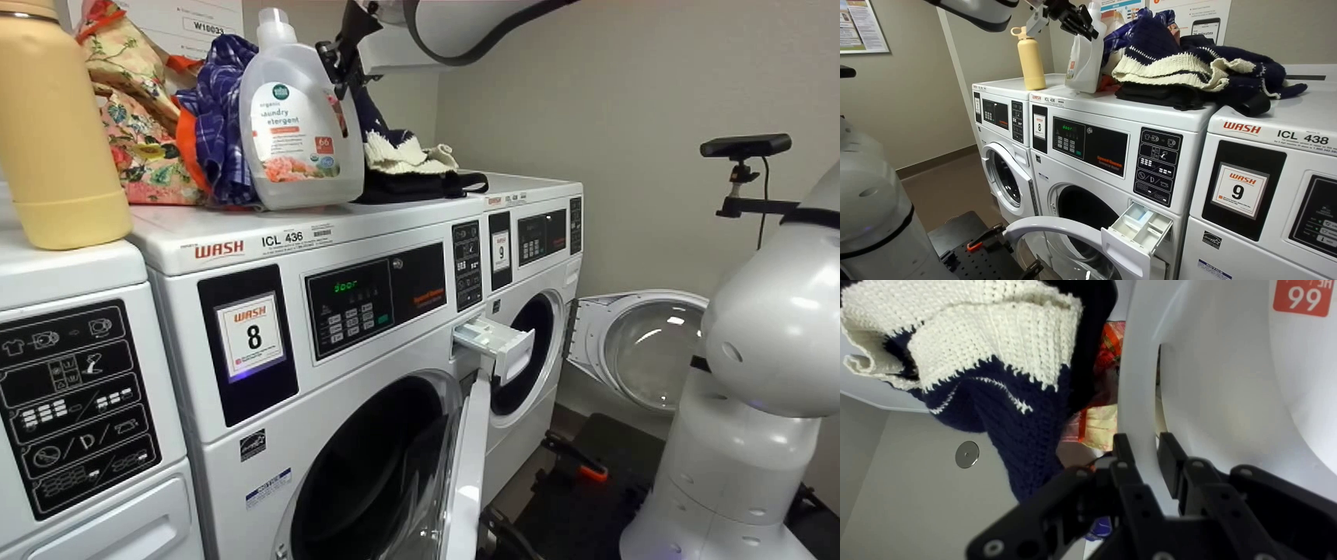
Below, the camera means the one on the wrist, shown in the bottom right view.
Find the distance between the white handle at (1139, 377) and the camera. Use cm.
Around 17.3 cm.
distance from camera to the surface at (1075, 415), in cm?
Around 32.3 cm.
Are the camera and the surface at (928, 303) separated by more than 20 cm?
Yep.
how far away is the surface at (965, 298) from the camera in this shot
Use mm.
Around 255 mm.
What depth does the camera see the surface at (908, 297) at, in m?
Around 0.279 m.
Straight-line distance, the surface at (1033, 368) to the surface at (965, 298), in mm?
Around 92 mm.
